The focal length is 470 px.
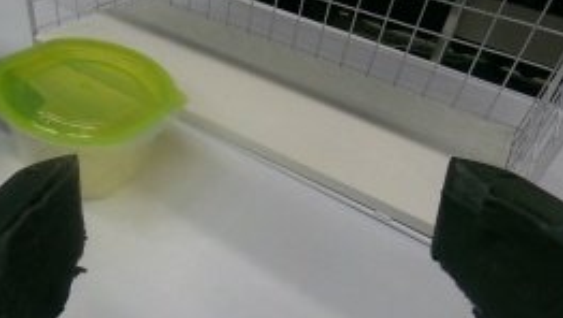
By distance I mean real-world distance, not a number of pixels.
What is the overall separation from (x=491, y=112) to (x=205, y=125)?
0.247 meters

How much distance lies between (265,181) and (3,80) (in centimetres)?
17.8

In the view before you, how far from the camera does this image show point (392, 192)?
31.5cm

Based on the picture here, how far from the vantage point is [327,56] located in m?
0.463

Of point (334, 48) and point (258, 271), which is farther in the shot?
point (334, 48)

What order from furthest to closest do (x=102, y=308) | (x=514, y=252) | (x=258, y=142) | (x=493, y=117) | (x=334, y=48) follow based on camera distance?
(x=334, y=48) → (x=493, y=117) → (x=258, y=142) → (x=102, y=308) → (x=514, y=252)

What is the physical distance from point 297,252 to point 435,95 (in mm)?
230

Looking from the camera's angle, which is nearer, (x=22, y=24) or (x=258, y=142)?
(x=258, y=142)

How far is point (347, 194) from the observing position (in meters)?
0.315

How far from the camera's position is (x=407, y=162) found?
0.345 metres

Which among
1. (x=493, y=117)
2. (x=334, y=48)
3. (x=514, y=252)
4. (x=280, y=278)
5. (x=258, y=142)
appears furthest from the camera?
(x=334, y=48)

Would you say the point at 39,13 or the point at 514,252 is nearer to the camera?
the point at 514,252

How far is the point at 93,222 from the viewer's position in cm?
26.2

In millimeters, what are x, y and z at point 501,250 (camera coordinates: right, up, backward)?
(36, -15, -84)

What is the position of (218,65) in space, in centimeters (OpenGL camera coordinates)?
(-5.7, 8.2, -40.9)

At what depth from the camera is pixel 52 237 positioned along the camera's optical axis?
0.075 m

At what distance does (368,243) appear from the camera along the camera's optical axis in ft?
0.961

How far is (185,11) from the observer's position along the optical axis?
1.599 feet

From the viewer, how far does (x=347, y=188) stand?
12.34 inches

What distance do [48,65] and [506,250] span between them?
29.3cm

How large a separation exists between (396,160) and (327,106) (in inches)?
2.92

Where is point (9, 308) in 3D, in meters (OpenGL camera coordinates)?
(-0.038, -0.021, -0.061)

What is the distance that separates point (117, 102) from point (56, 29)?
191 millimetres
